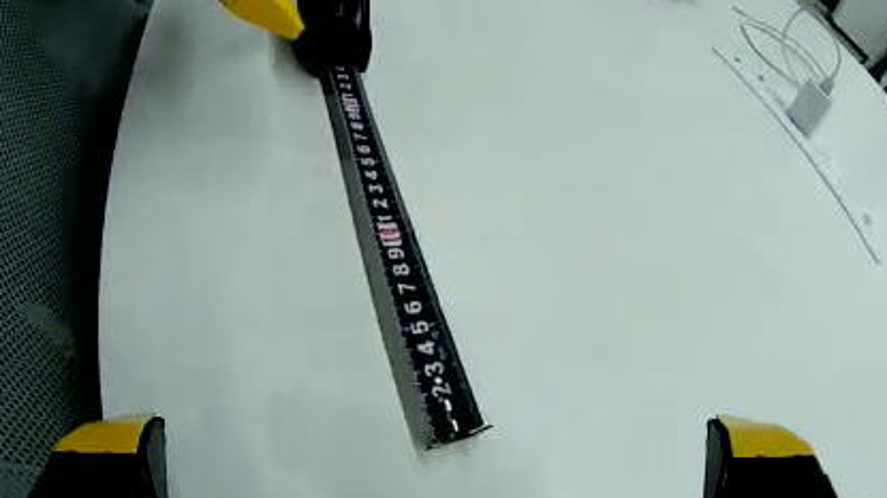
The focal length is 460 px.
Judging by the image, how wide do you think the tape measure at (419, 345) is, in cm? 2.6 cm
